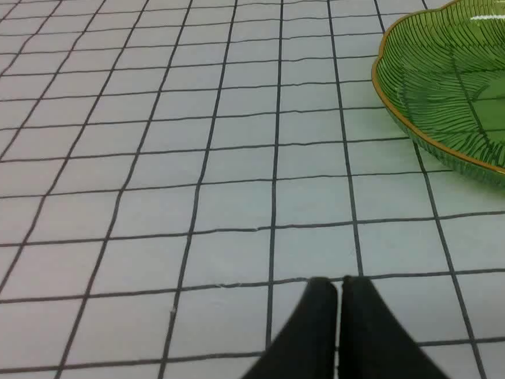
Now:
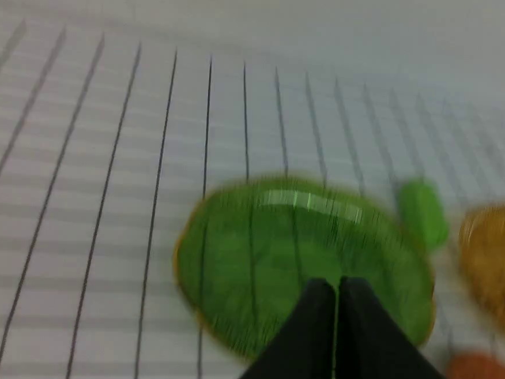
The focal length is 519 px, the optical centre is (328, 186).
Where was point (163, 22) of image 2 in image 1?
out of view
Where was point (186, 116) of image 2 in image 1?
[349, 1]
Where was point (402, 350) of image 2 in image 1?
on the gripper
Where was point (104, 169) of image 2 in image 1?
[274, 48]
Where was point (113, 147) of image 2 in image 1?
[279, 32]
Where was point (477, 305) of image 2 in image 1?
out of view
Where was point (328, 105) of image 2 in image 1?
out of view
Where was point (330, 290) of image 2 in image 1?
on the gripper
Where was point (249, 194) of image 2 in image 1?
[445, 23]
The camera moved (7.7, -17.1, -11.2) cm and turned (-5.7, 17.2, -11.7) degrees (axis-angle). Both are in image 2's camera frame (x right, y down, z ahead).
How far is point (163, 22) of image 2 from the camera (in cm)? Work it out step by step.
Same point in image 1: out of view, so can't triangulate
Depth ≈ 73.4 cm
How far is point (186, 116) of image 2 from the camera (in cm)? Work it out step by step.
Same point in image 1: (349, 1)
Lens distortion: small
Corrected for the turn = (349, 1) rotated by (5.7, -17.2, 11.7) degrees = (235, -72)
Shift in y = -72 − 116 = -188 px
Pixels from centre = -72 − 186 = -258 px
Depth = (focal length × move down − pixels from centre × move ahead) / shift = (519 × (-17.1) − (-258) × (-11.2)) / (-188) = (-8874.9 − 2889.6) / (-188) = -11764.5 / (-188) = 62.6 cm
